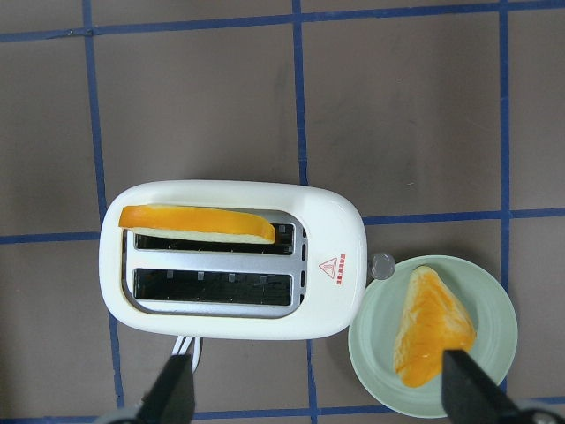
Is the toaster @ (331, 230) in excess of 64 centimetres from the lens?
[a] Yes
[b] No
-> b
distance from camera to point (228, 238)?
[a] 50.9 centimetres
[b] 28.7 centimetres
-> b
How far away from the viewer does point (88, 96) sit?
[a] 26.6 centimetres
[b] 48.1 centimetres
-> b
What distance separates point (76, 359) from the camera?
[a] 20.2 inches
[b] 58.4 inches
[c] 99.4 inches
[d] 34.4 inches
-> a
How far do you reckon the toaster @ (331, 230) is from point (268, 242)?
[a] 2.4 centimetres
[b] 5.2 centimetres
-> b
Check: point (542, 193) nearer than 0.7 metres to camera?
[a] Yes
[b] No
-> a
